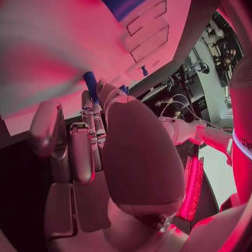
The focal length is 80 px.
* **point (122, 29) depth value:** 7.6 cm
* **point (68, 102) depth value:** 15.0 cm
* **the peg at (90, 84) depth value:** 10.3 cm
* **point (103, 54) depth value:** 10.1 cm
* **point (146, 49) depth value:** 11.3 cm
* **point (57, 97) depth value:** 10.8 cm
